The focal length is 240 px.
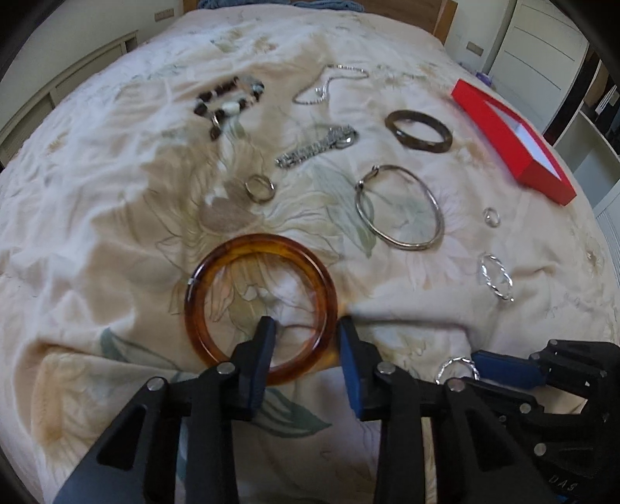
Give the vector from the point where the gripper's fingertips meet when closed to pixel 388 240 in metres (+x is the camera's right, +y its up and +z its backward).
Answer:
(0.050, 0.047, -0.008)

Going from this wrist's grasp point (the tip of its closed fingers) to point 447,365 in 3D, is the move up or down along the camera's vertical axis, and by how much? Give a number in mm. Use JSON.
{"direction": "down", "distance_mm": 18}

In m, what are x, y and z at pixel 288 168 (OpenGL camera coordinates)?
(-0.014, 0.067, -0.162)

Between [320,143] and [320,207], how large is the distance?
7.2 cm

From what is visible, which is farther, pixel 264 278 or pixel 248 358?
pixel 264 278

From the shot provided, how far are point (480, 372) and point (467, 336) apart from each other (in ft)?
0.076

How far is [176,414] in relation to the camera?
60mm

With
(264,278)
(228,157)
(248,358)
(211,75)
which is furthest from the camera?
(211,75)

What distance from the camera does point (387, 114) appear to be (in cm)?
21.2

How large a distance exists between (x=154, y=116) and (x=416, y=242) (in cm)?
24.8

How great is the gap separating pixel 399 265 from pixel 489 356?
7.7 cm

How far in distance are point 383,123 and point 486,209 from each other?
13.0cm

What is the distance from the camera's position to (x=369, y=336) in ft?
0.352

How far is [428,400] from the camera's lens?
62mm

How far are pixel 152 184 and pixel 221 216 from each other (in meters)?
0.047

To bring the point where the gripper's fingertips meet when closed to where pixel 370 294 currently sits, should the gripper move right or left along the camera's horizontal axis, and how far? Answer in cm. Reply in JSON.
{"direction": "right", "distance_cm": 3.2}

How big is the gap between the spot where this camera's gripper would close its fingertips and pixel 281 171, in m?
0.105

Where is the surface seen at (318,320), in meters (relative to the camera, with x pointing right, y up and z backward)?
(0.005, -0.027, -0.107)

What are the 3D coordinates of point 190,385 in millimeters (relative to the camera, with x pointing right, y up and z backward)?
(-42, -44, -69)

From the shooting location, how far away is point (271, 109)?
0.183 meters

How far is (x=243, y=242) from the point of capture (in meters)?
0.118

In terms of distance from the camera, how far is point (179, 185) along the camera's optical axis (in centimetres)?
12.6

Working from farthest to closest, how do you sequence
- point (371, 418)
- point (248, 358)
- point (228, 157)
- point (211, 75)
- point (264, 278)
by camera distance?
point (211, 75), point (228, 157), point (264, 278), point (248, 358), point (371, 418)

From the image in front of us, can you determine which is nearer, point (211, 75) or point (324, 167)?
point (324, 167)

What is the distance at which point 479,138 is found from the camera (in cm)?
23.0

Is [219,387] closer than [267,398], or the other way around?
[219,387]

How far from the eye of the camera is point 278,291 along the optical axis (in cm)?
11.3
